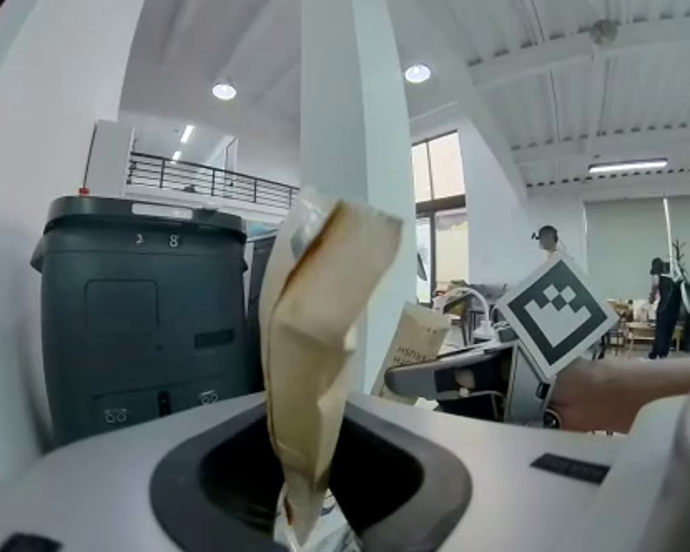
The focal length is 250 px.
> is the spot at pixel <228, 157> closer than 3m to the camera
no
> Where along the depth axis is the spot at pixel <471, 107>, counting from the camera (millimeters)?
approximately 1919mm
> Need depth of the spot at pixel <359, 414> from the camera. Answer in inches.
approximately 3.2in
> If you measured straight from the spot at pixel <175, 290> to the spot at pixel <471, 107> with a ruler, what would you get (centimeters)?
approximately 260.0cm
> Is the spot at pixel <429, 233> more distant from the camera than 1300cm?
no
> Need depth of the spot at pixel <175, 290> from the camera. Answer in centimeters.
approximately 49.4cm
